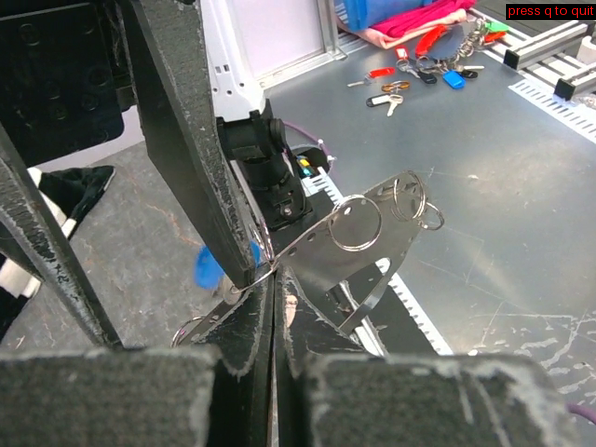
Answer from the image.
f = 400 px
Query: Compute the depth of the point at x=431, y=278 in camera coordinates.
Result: Roughly 488 mm.
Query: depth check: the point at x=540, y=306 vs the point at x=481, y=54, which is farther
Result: The point at x=481, y=54.
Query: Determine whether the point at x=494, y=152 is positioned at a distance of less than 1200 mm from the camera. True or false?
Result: True.
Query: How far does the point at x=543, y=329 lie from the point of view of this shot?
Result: Roughly 429 mm.
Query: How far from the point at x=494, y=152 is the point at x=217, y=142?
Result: Roughly 577 mm.
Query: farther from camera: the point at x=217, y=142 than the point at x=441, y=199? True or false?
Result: False.
